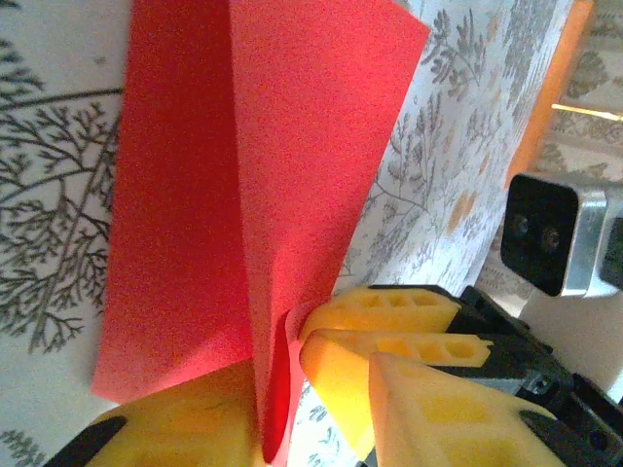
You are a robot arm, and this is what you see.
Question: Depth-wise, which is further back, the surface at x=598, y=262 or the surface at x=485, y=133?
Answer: The surface at x=485, y=133 lies farther out.

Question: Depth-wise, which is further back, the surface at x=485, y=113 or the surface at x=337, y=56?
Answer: The surface at x=485, y=113 lies farther out.

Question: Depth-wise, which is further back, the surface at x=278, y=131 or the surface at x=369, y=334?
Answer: The surface at x=369, y=334 lies farther out.

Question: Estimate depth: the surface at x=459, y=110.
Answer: Maybe 21.3 centimeters.

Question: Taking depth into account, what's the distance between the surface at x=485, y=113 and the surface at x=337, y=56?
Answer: Approximately 20.2 centimeters.

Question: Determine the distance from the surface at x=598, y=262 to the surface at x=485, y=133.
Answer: About 18.7 centimeters apart.

